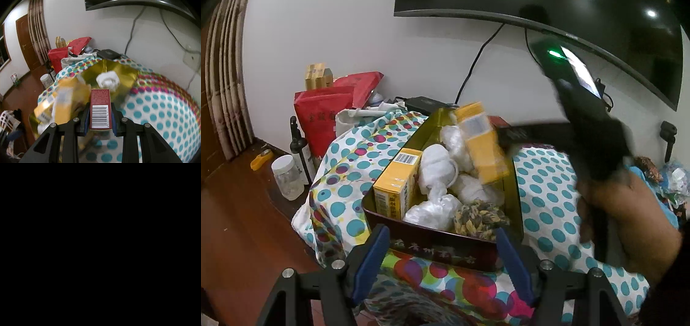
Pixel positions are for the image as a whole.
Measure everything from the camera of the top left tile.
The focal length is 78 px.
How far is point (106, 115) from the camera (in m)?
0.091
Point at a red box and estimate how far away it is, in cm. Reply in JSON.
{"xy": [100, 110], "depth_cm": 9.5}
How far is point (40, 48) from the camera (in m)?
1.645
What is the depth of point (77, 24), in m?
0.520
